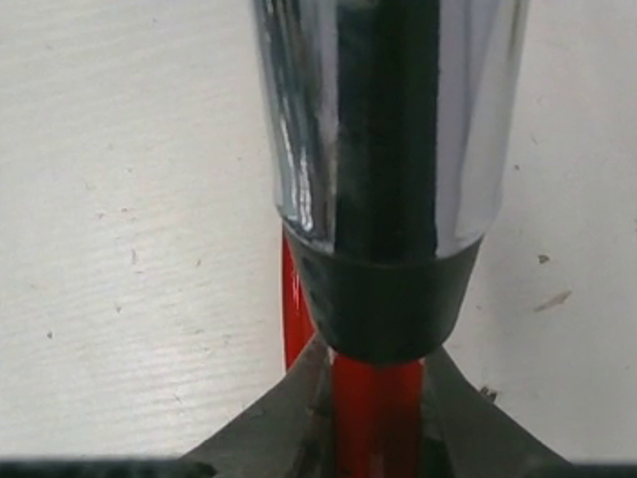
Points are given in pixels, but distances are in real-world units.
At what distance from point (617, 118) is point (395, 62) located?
0.708ft

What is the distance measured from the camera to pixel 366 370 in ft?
0.319

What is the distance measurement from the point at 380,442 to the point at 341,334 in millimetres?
24

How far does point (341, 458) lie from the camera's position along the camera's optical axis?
10.7 cm

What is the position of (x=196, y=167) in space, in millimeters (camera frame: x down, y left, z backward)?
(-27, 45, -272)

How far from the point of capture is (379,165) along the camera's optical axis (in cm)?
7.1

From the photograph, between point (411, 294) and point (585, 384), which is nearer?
point (411, 294)

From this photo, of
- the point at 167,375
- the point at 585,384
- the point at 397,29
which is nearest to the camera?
the point at 397,29

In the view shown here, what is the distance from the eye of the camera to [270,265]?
0.883 feet

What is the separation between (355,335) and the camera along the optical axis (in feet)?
0.294

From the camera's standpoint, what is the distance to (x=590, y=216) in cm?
25.3

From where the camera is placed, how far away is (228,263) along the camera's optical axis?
27.1 centimetres

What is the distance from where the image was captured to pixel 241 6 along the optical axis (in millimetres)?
269

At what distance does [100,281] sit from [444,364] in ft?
0.636

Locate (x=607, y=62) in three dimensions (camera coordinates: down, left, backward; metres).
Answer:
(-0.065, -0.106, -0.252)

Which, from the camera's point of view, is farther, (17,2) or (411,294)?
(17,2)

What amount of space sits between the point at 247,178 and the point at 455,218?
198 mm

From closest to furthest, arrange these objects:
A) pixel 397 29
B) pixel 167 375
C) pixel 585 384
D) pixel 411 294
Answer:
pixel 397 29 → pixel 411 294 → pixel 585 384 → pixel 167 375

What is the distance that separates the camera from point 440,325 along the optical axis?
91 millimetres

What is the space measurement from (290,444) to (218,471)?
0.012m

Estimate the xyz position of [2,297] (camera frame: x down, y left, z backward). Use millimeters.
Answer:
(23, 121, -283)

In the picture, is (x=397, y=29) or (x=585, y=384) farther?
(x=585, y=384)

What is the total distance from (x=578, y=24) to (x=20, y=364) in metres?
0.248
